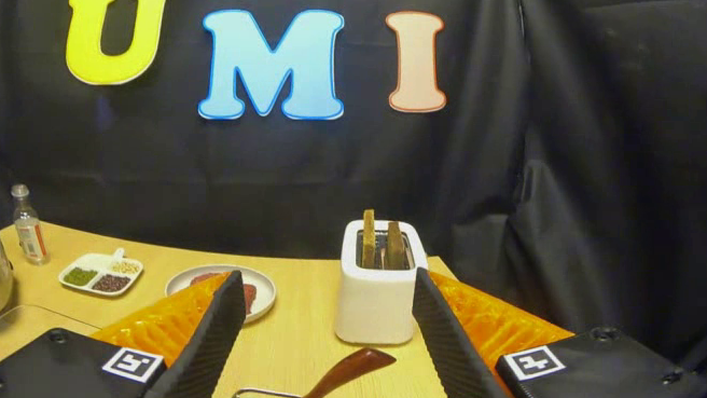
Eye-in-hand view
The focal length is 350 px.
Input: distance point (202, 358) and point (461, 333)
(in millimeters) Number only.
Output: 79
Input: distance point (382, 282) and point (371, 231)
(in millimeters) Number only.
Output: 98
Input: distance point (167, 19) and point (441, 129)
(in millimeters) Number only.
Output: 869
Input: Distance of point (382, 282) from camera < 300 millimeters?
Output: no
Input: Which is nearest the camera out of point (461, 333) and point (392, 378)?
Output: point (461, 333)
